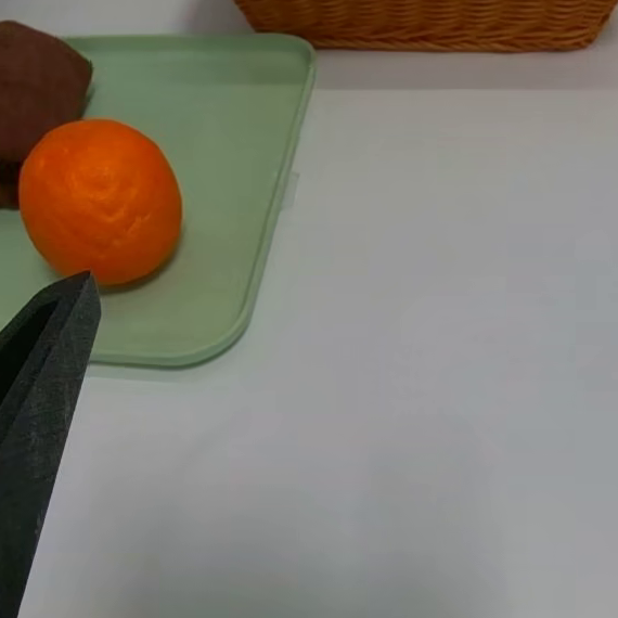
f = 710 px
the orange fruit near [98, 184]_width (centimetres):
7.1
